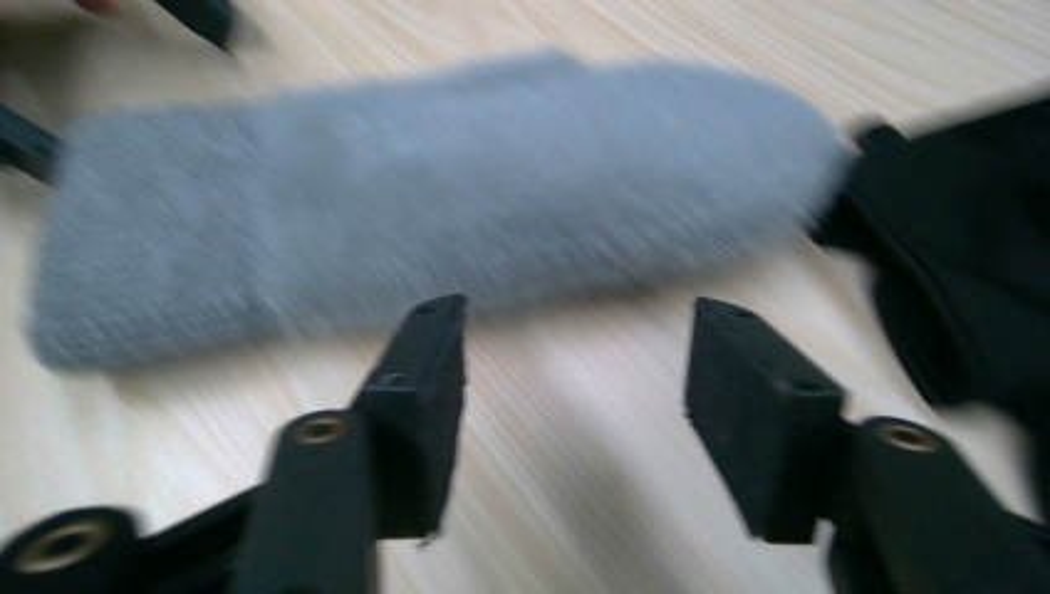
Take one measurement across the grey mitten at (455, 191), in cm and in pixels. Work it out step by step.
Actual size ≈ 22.8 cm
Edge pixels: (40, 251), (841, 137)
Size in the image = √((841 − 40)² + (251 − 137)²) = 809 px
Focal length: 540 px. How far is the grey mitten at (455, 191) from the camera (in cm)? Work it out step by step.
Depth = focal length × actual size / size in the image = 540 × 22.8 / 809 = 15.2 cm
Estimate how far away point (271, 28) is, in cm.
23.1
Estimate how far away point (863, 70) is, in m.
0.207
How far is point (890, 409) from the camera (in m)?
0.142
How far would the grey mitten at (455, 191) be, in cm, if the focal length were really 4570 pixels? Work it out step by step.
Depth = focal length × actual size / size in the image = 4570 × 22.8 / 809 = 128.8 cm
